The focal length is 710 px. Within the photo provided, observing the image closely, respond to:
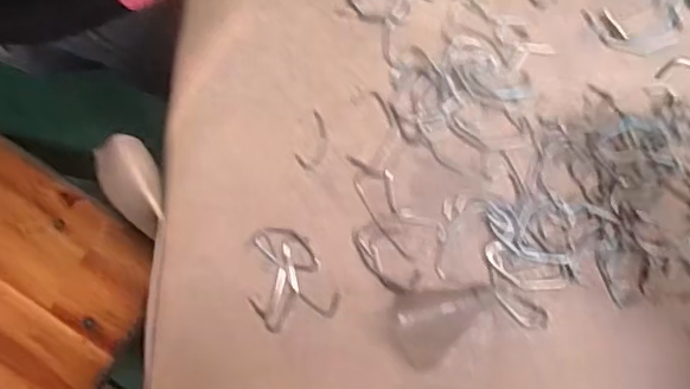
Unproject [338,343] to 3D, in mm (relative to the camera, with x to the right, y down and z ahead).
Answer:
(-3, 71, 336)

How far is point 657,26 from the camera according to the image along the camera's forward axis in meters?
0.344

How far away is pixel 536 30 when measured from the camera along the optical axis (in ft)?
1.145

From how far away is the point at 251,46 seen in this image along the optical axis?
35.7 centimetres

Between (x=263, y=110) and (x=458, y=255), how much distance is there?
0.119 m

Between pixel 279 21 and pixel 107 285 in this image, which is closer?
pixel 279 21

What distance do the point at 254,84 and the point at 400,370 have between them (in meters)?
0.156

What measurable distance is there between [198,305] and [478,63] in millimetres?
180

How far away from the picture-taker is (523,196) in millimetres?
338

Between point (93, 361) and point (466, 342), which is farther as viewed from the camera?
point (93, 361)

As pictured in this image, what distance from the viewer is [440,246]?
33.9cm

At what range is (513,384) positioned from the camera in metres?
0.326

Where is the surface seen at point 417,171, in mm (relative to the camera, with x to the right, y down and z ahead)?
(35, -11, 344)

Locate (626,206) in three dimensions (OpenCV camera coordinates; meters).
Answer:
(0.132, 0.006, 0.332)

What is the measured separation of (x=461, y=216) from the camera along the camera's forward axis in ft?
1.112

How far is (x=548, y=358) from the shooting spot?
1.068ft

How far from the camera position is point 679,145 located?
1.099ft

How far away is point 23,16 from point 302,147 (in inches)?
5.63

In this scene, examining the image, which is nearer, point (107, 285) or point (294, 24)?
point (294, 24)

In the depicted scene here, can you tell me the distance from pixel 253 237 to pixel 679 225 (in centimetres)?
20.2

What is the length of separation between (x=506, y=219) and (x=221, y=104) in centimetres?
15.0
